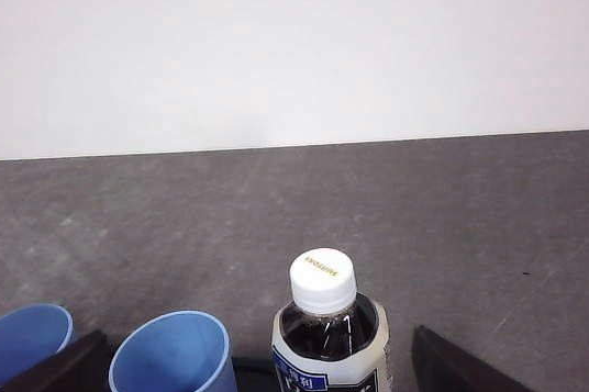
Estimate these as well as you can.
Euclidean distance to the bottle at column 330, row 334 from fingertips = 12 centimeters.
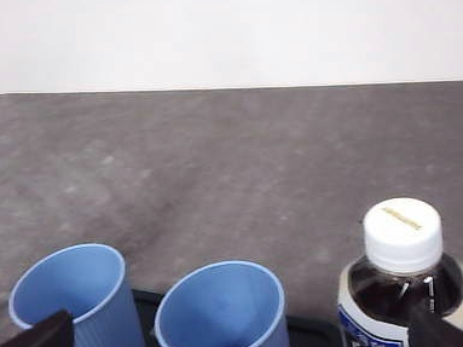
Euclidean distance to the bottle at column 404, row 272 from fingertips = 12 centimeters.
